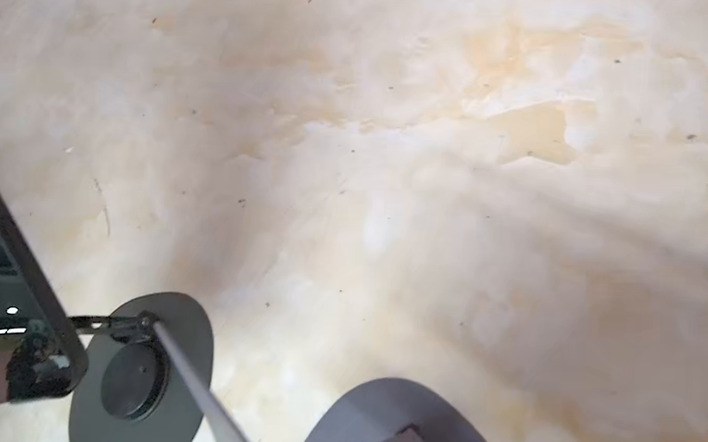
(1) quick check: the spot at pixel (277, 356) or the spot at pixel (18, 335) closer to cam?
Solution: The spot at pixel (18, 335).
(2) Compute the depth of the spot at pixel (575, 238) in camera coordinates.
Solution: 19.7 cm or so.
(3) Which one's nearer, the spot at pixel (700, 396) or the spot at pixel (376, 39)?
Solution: Going with the spot at pixel (700, 396).
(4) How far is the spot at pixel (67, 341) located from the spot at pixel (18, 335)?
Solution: 1.7 cm or so.
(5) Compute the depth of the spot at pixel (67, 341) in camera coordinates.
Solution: 17.9 cm, roughly.
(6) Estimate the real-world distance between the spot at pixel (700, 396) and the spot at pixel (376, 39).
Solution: It's about 21.1 cm.
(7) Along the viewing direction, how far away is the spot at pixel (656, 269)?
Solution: Approximately 18.1 cm.
